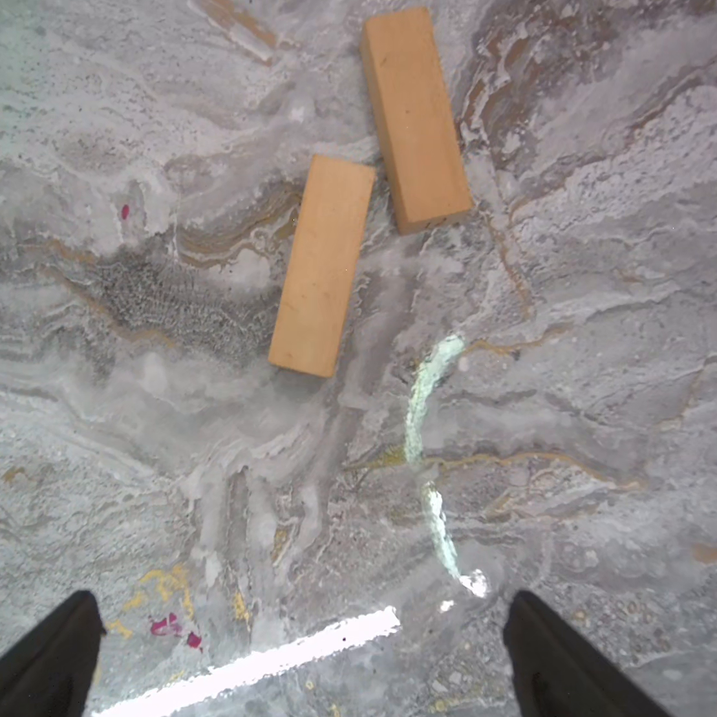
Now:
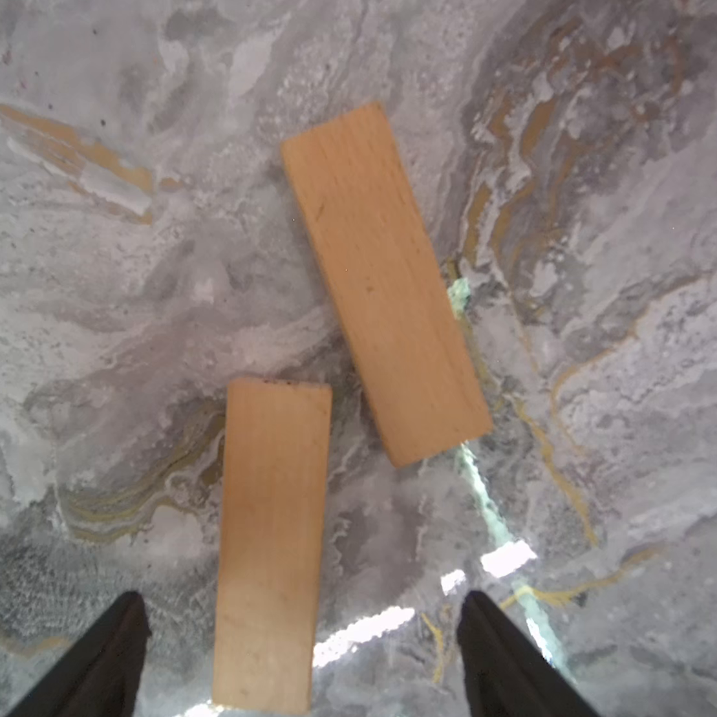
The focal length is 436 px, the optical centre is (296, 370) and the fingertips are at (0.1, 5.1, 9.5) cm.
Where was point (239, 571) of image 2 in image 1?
[301, 273]
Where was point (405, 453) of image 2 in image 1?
[415, 213]
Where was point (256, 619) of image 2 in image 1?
[306, 308]
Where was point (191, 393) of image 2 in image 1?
[278, 177]
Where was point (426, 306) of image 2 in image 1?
[439, 125]
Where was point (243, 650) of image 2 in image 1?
[294, 328]
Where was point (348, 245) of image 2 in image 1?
[398, 84]
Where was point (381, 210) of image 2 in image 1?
[420, 67]
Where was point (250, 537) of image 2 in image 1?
[311, 252]
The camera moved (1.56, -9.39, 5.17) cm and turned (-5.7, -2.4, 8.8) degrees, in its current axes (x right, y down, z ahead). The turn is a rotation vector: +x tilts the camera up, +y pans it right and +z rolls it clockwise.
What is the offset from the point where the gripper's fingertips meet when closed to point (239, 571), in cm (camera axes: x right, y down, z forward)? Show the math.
Match in image 1: (301, 273)
Lens distortion: small
Without the rotation = (301, 273) rotated by (5.7, 2.4, -8.8) degrees = (301, 225)
Shift in y = 225 - 571 = -346 px
Pixels from centre = 225 - 370 = -145 px
Depth = (focal length * move down - pixels from centre * move ahead) / shift = (436 * (-9.39) - (-145) * 5.17) / (-346) = (-4094.04 - (-749.65)) / (-346) = -3344.39 / (-346) = 9.7 cm
Right of the camera ≈ -1.3 cm
Down from the camera ≈ 4.2 cm
Offset = (right, down, depth) - fingertips = (-1.3, 4.2, 9.7) - (0.1, 5.1, 9.5) = (-1.4, -0.9, 0.2) cm
Would closing now pinch that exact spot? maybe
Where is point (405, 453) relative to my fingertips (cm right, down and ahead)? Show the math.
Match in image 1: (415, 213)
Lens distortion: small
Without the rotation = (415, 213) rotated by (5.7, 2.4, -8.8) degrees = (410, 141)
Shift in y = 141 - 453 = -312 px
Pixels from centre = 141 - 370 = -229 px
Depth = (focal length * move down - pixels from centre * move ahead) / shift = (436 * (-9.39) - (-229) * 5.17) / (-312) = (-4094.04 - (-1183.93)) / (-312) = -2910.11 / (-312) = 9.3 cm
Right of the camera = (x - centre x) * depth / focal length = (405 - 296) * 9.3 / 436 = 2.3 cm
Down from the camera = (y - centre y) * depth / focal length = (453 - 370) * 9.3 / 436 = 1.8 cm
Offset = (right, down, depth) - fingertips = (2.3, 1.8, 9.3) - (0.1, 5.1, 9.5) = (2.2, -3.3, -0.2) cm
Would closing now pinch that exact spot? no
